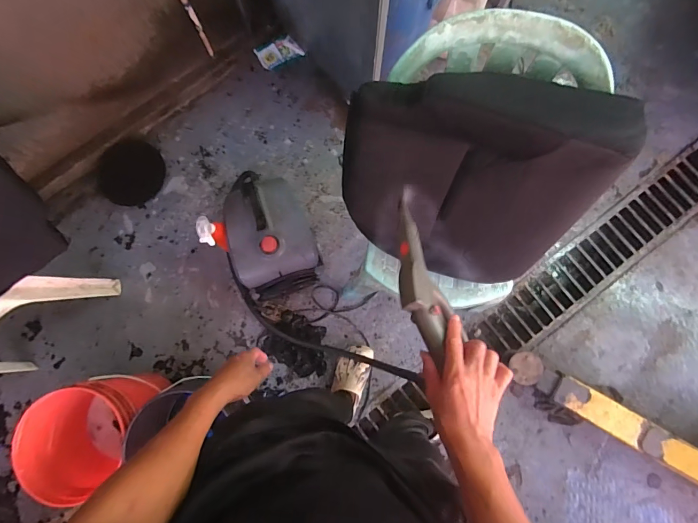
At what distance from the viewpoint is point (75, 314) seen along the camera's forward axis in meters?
1.500

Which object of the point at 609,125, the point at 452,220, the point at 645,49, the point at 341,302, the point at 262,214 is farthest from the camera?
the point at 645,49

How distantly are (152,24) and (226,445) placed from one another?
1.431 m

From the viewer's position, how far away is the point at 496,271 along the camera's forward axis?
930 millimetres

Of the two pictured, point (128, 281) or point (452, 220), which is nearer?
point (452, 220)

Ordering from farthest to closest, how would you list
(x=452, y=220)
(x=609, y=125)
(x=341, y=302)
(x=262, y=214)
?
(x=341, y=302) → (x=262, y=214) → (x=452, y=220) → (x=609, y=125)

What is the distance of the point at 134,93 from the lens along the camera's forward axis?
1486 mm

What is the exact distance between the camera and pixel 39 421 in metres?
1.136

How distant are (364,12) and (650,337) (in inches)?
61.94

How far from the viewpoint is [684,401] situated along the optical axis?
4.730 feet

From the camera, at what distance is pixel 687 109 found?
1.649 m

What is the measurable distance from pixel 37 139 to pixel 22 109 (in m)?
0.127

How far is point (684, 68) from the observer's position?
1.693 m

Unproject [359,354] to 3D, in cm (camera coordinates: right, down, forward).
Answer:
(4.1, 35.5, 143.1)

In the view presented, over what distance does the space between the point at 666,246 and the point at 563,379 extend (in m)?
0.764

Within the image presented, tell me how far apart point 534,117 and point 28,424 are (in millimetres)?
1506

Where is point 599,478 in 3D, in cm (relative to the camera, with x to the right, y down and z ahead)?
(94.2, 81.6, 141.2)

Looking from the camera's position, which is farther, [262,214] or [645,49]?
[645,49]

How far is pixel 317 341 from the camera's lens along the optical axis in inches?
58.00

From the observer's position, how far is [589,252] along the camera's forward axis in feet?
5.077

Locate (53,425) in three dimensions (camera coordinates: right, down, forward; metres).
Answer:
(-0.933, 0.518, 1.184)

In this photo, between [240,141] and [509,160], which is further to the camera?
[240,141]

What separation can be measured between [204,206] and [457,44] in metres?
1.163
